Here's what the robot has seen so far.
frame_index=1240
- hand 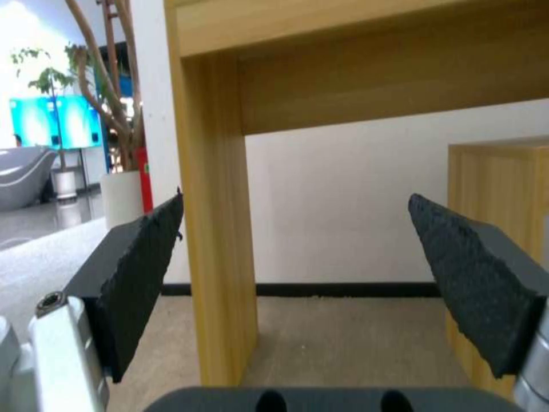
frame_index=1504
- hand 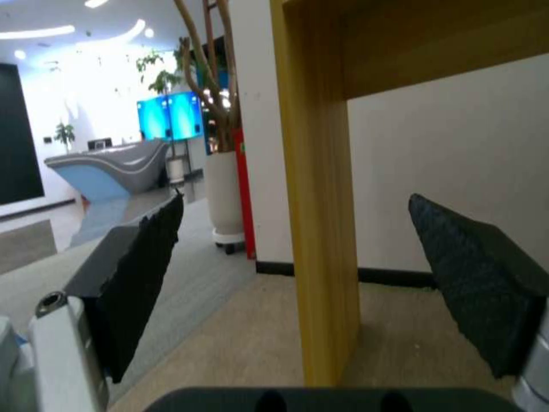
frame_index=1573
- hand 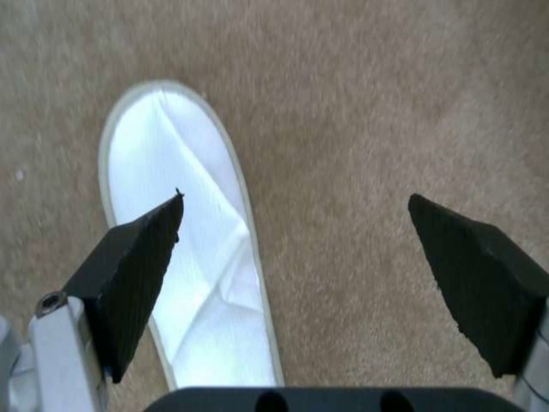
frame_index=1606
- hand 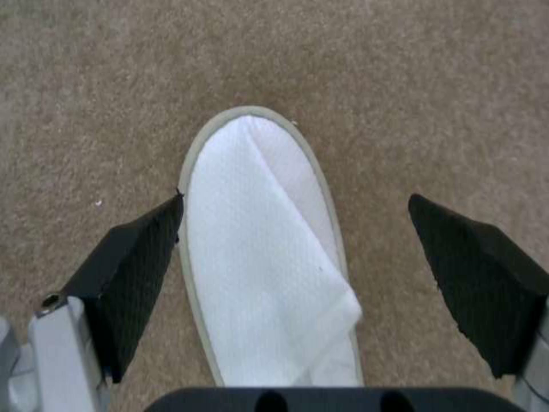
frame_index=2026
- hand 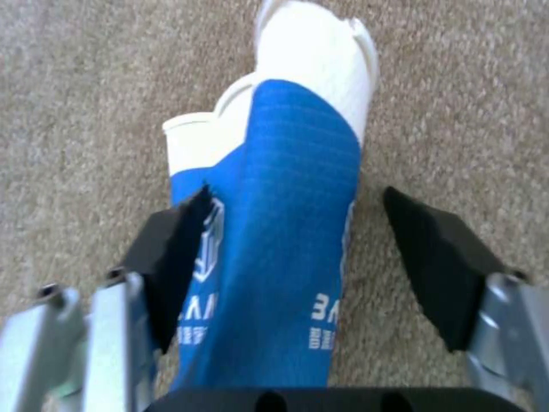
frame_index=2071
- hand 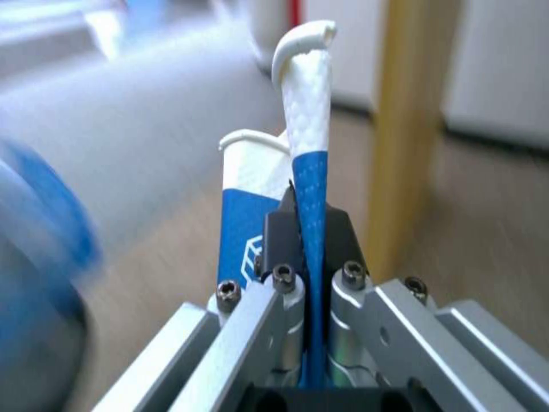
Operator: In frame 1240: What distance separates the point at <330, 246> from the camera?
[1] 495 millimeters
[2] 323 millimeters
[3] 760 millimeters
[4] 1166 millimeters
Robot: [4]
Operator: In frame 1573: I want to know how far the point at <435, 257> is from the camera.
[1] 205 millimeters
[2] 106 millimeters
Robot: [2]
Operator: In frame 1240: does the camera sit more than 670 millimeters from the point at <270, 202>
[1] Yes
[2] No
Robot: [1]
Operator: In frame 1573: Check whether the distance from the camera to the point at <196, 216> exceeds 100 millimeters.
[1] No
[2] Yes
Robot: [2]
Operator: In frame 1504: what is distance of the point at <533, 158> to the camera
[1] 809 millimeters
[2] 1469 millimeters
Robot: [1]
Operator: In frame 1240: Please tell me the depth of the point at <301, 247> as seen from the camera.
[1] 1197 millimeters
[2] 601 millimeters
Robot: [1]
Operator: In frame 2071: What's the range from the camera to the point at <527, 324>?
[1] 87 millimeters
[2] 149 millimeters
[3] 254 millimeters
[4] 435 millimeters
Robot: [4]
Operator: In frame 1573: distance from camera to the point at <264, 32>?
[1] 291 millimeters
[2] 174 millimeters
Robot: [1]
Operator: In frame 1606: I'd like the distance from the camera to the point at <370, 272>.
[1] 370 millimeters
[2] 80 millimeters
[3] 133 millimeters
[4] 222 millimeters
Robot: [4]
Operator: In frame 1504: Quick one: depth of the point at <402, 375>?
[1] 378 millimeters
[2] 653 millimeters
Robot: [2]
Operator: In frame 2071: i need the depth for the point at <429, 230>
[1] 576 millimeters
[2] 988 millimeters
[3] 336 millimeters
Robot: [1]
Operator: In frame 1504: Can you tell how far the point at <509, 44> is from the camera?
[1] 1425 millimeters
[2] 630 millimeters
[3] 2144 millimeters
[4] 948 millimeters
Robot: [2]
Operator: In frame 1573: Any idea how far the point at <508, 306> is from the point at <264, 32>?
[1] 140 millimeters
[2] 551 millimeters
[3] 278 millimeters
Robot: [3]
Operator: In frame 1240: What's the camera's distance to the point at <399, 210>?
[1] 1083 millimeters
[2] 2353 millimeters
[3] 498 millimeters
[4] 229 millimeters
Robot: [1]
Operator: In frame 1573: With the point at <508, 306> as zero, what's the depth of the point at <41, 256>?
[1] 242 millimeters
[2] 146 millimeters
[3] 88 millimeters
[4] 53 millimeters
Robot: [2]
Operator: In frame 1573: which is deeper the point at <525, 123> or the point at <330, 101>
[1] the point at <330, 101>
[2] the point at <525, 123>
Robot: [2]
